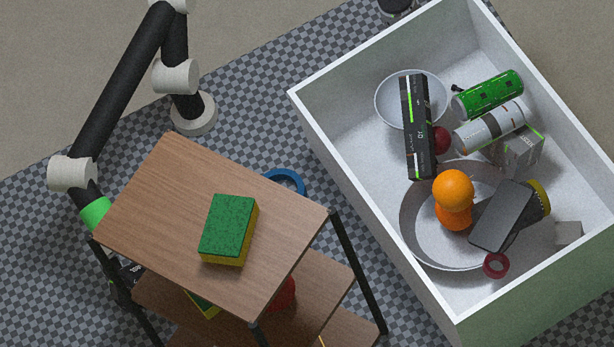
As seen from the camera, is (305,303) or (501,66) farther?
(501,66)

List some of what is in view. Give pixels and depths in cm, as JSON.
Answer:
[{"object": "phone", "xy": [500, 216], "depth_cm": 410.3}, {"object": "sponge", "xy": [228, 229], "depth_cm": 378.8}]

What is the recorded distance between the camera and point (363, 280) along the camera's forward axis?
4020mm

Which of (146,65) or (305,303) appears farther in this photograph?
(146,65)

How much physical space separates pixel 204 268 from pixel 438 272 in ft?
2.001

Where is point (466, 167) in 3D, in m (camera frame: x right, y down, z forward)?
(0.303, -0.012, 4.311)

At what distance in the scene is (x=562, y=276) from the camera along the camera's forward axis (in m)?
4.023

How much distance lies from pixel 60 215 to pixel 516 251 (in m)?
0.920

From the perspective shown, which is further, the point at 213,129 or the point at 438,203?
the point at 213,129

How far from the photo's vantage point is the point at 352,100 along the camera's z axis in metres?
4.374

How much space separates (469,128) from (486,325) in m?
0.393

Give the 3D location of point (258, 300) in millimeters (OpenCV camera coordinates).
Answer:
(-81, 210, 3754)

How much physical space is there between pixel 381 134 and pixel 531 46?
924mm

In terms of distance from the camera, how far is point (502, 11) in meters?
5.302

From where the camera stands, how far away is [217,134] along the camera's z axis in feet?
14.790

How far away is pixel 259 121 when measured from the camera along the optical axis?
14.766 ft

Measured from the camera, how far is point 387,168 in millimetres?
4383

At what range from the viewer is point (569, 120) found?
13.461 ft
